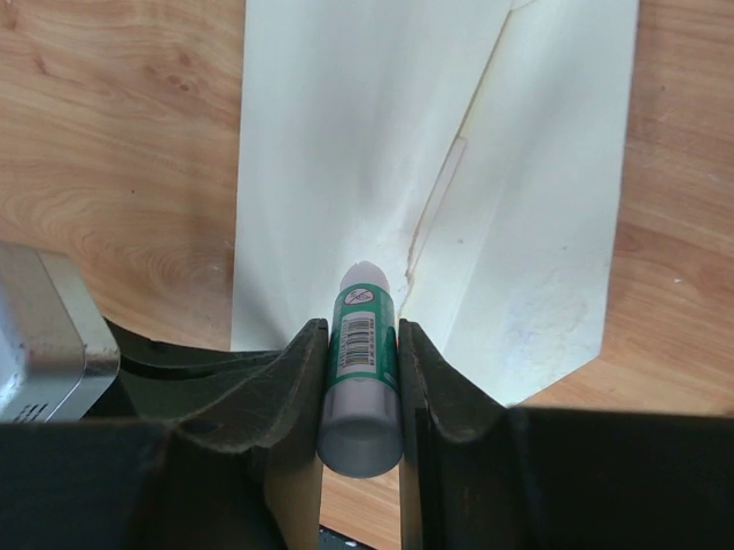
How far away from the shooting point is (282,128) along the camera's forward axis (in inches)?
7.97

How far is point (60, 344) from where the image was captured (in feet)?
0.334

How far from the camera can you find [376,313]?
0.142 metres

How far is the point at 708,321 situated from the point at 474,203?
10.1 cm

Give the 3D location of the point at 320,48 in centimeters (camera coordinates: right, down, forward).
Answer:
(-1.7, -8.4, 18.2)

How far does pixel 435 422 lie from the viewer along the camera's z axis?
7.2 cm

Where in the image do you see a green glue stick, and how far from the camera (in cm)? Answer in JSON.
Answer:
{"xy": [364, 355], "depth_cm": 12.2}

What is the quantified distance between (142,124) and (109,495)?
22.4 cm

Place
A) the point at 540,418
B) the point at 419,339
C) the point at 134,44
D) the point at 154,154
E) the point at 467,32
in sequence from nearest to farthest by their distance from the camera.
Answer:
1. the point at 540,418
2. the point at 419,339
3. the point at 467,32
4. the point at 134,44
5. the point at 154,154

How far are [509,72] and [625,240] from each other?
76 millimetres

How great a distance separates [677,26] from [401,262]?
0.126 m

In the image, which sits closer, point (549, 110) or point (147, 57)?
point (549, 110)

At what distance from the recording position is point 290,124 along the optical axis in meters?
0.201

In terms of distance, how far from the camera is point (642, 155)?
0.169 meters

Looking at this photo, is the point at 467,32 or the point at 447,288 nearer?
the point at 467,32

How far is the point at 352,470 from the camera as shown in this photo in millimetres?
109

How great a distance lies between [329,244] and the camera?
0.224 m

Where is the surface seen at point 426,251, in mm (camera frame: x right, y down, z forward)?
(25, -10, 212)
